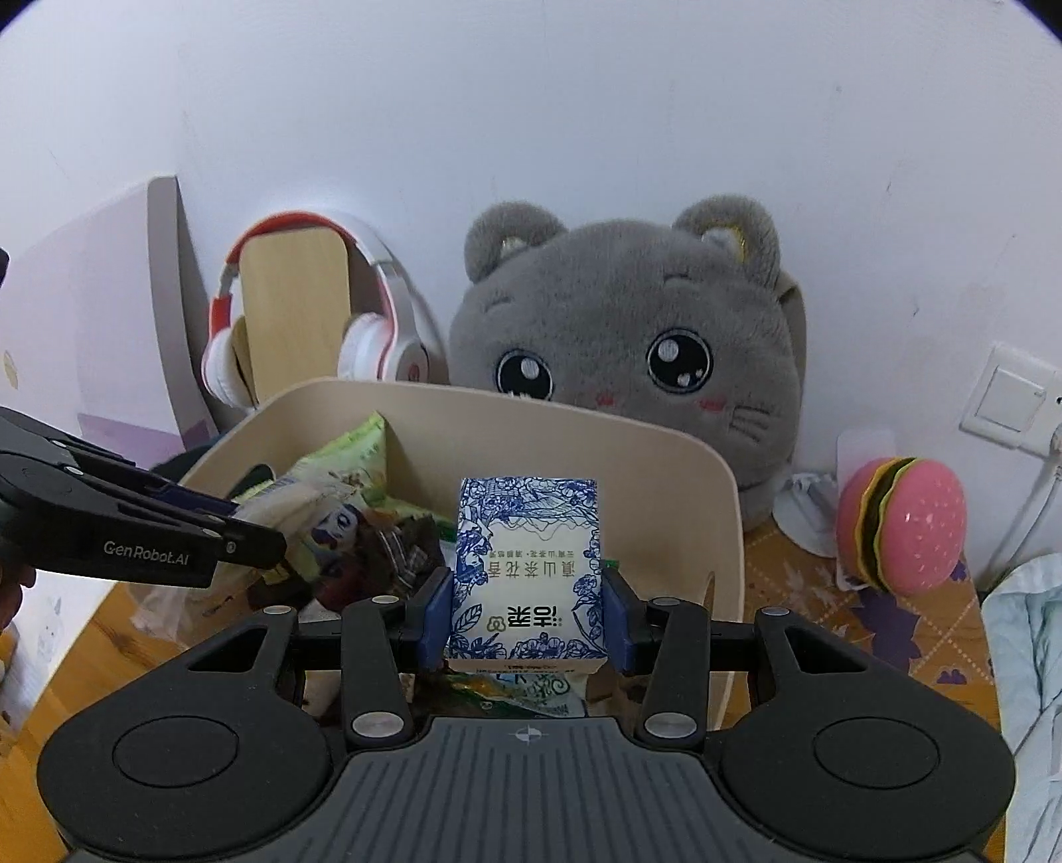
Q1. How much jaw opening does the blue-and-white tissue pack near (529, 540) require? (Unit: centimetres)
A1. about 4.0 cm

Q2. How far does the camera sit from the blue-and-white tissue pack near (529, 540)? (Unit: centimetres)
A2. about 13.7 cm

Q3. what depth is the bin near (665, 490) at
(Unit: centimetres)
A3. about 28.0 cm

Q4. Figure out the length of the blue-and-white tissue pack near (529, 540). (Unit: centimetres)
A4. about 5.6 cm

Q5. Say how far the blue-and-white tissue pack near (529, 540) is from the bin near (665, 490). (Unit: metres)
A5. about 0.164 m

